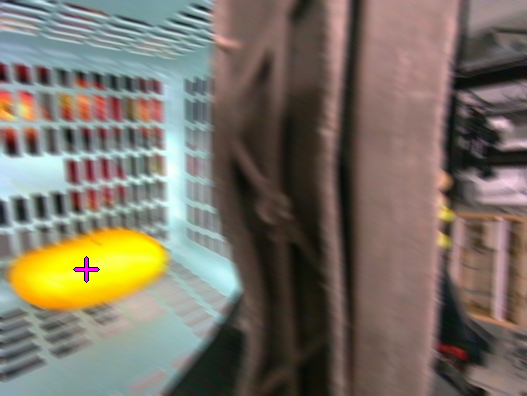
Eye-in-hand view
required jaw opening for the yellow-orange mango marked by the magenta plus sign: 0.06 metres.
